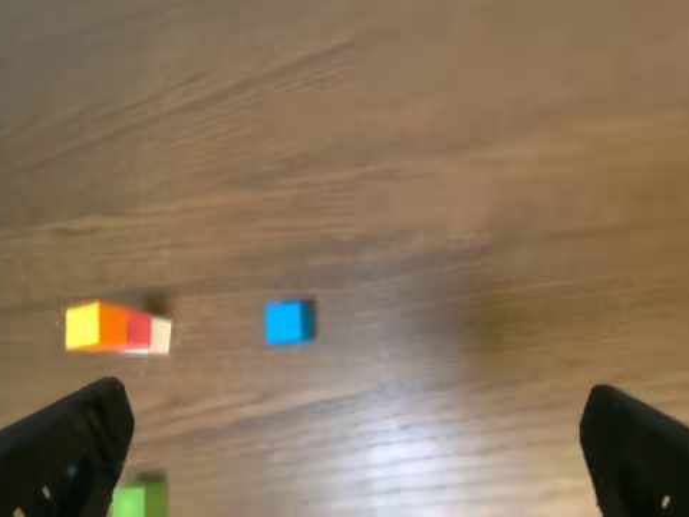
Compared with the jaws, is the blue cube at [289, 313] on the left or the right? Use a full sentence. Compared with the jaws, the blue cube at [289, 313] is off to the left.
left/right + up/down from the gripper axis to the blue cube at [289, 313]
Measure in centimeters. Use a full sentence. To line the gripper up with the blue cube at [289, 313] in its own frame, it should move 4.7 cm left and 10.8 cm down.
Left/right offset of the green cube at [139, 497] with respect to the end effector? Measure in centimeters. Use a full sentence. Seen from the wrist camera, the green cube at [139, 497] is offset from the fingertips by 15.7 cm left.
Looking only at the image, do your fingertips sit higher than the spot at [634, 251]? No.
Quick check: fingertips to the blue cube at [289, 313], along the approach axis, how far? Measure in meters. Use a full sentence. The forward distance from the fingertips along the approach axis to the blue cube at [289, 313] is 0.193 m.
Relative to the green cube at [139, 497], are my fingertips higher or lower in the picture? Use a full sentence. The fingertips are higher in the picture.
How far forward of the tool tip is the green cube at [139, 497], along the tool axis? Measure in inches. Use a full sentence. In the pointing direction, the distance still to close between the jaws and the green cube at [139, 497] is 5.5 in.
